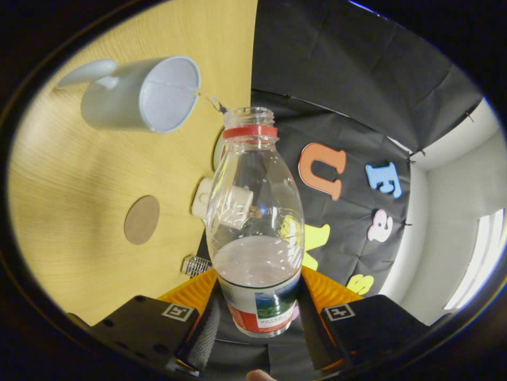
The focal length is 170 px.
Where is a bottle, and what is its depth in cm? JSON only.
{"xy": [255, 215], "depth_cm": 8.9}
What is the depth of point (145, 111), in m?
0.09
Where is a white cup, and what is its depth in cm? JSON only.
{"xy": [140, 97], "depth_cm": 7.5}
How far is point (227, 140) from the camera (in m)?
0.10
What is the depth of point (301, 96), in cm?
86.0
